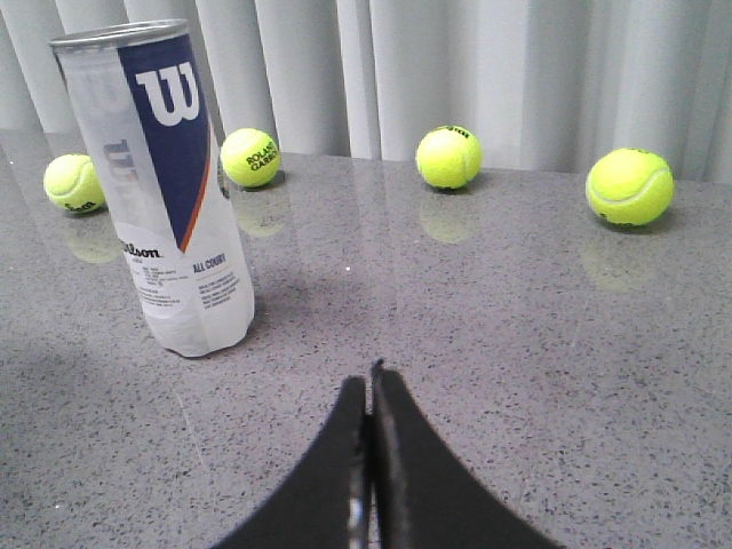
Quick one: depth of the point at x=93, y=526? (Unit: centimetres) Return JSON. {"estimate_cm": 27.8}
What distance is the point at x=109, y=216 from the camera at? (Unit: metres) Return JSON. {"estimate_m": 0.619}
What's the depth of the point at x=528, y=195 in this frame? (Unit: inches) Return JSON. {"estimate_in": 22.7}
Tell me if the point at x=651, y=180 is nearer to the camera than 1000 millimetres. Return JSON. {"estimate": true}
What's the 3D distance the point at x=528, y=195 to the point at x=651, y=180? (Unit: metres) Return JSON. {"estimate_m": 0.130}
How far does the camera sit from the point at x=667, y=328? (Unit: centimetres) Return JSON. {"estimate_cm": 37.1}
